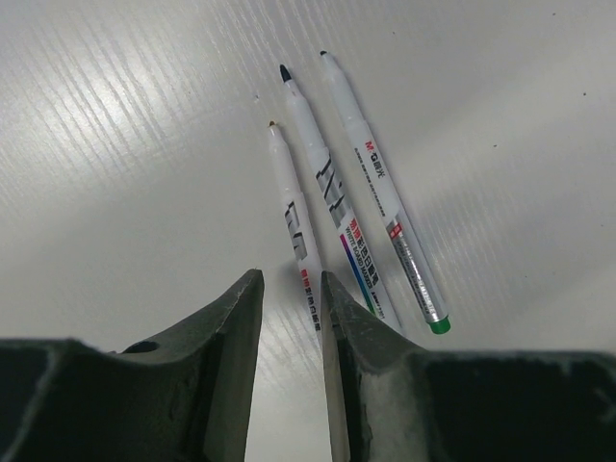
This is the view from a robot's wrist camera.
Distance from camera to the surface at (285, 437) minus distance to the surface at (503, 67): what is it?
4.1 cm more distance.
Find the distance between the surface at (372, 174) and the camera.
That's 15.6 cm.
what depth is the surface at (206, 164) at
Estimated at 15.8 cm.
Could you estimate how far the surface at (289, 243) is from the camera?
The camera is 16.6 cm from the surface at (289, 243).
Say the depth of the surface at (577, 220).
The surface at (577, 220) sits about 16.4 cm away.
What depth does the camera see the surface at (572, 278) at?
The depth is 17.0 cm.
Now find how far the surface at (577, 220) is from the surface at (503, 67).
Looks like 7.4 cm.
